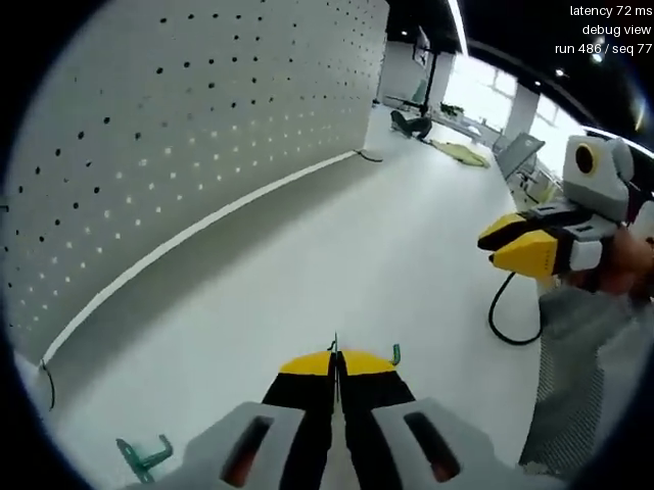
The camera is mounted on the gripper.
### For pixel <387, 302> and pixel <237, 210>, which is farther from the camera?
Pixel <237, 210>.

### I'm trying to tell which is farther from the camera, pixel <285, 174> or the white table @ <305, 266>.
Pixel <285, 174>.

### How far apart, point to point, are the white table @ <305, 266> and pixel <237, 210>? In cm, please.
12.1 centimeters.

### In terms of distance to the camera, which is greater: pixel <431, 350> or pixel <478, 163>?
Pixel <478, 163>.

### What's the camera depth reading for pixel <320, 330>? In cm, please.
15.6 centimeters.

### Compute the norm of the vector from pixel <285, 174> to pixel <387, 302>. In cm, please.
22.3 centimeters.

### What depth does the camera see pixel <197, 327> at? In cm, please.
13.8 centimeters.

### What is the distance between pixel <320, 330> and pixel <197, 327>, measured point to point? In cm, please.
9.9 centimeters.

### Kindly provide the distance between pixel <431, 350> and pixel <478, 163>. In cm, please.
77.0 centimeters.

